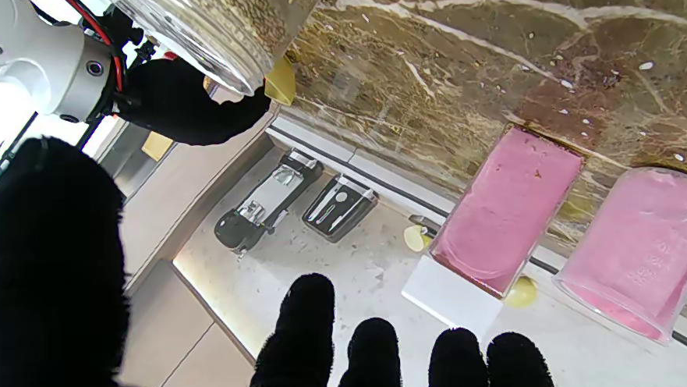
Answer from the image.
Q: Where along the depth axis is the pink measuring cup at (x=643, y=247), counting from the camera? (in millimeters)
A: Roughly 212 millimeters.
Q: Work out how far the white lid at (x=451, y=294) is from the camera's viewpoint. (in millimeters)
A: Maybe 259 millimeters.
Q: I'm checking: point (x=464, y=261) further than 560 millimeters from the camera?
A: no
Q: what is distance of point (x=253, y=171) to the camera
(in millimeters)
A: About 833 millimeters from the camera.
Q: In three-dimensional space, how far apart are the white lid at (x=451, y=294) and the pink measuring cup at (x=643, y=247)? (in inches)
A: About 4.0 inches.
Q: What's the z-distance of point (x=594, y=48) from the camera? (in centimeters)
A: Approximately 18.3 centimeters.
